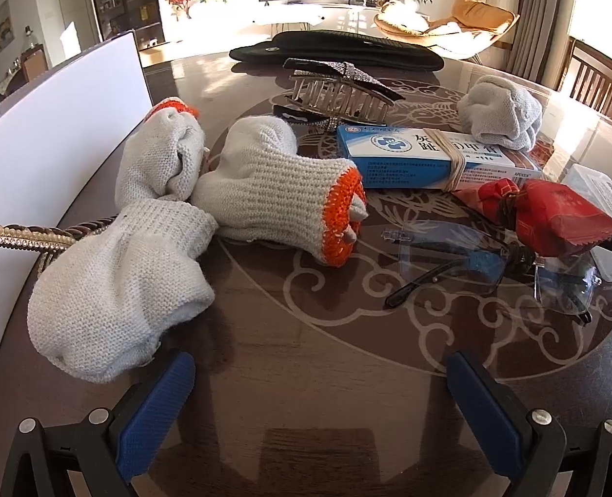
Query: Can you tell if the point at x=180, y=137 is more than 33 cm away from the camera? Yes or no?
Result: no
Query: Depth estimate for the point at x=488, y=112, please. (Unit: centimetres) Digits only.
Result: 15.4
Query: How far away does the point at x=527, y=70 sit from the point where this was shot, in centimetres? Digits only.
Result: 161.6
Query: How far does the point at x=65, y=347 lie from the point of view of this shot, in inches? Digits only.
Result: 2.8
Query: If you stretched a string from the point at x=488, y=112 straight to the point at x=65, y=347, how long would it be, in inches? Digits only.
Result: 9.6
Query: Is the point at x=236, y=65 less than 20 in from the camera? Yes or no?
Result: yes
